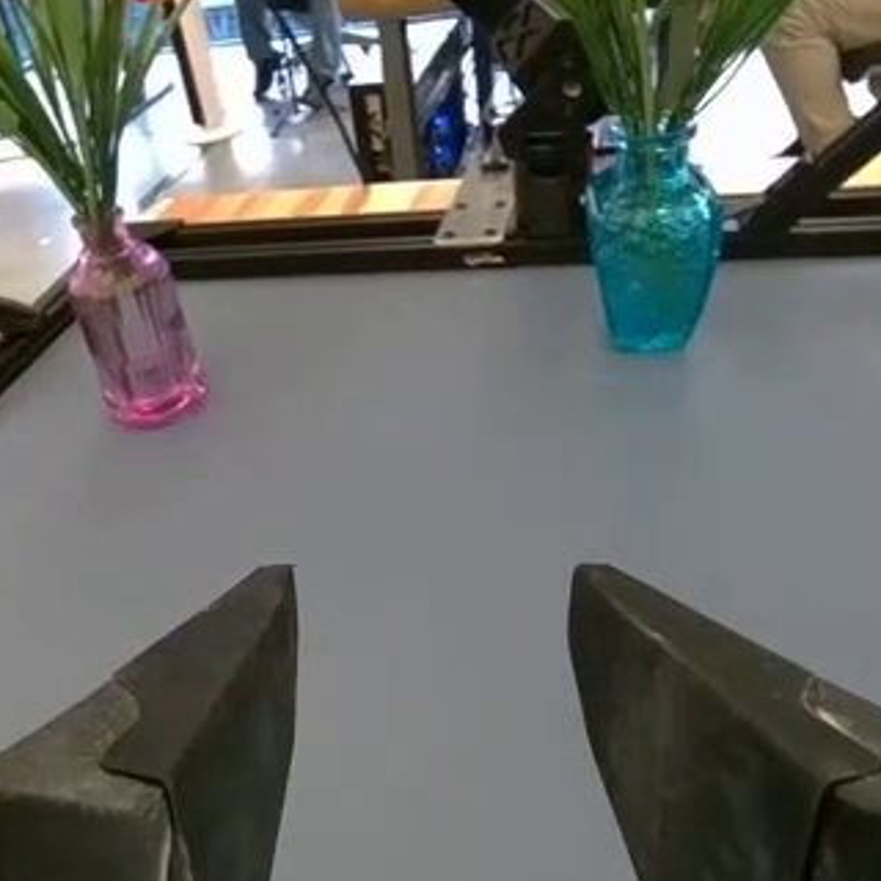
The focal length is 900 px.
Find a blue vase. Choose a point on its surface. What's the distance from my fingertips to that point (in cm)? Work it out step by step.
Where the fingertips would meet: at (433, 610), depth ~ 11.0 cm
Blue vase: at (651, 196), depth ~ 47.2 cm
Ahead = object depth - fingertip depth = 47.2 - 11.0 = 36.2 cm
Right of the fingertips ~ 15.0 cm
Down from the fingertips ~ -15.6 cm
Straight-line distance = sqrt(ahead**2 + right**2 + down**2) = sqrt(36.2**2 + 15.0**2 + (-15.6)**2) = 42.2 cm
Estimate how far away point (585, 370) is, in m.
0.523
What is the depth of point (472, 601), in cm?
39.3
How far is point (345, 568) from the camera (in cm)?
42.2
